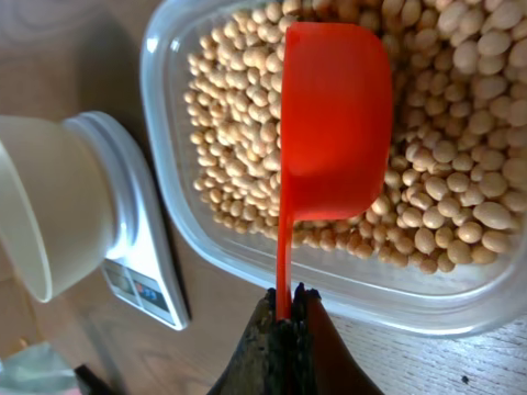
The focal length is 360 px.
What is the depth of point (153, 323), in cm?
43.0
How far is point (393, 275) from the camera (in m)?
0.120
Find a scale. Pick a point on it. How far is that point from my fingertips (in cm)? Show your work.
Where the fingertips would meet: at (278, 326), depth: about 9.5 cm
Scale: at (136, 268), depth: about 36.1 cm
Forward = object depth - fingertip depth = 36.1 - 9.5 = 26.6 cm
Right of the fingertips: about -14.4 cm
Down from the fingertips: about 3.9 cm
Distance = sqrt(forward^2 + right^2 + down^2) = sqrt(26.6^2 + (-14.4)^2 + 3.9^2) = 30.5 cm
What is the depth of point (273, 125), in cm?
14.5
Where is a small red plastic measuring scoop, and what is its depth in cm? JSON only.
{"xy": [337, 80], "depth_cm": 10.1}
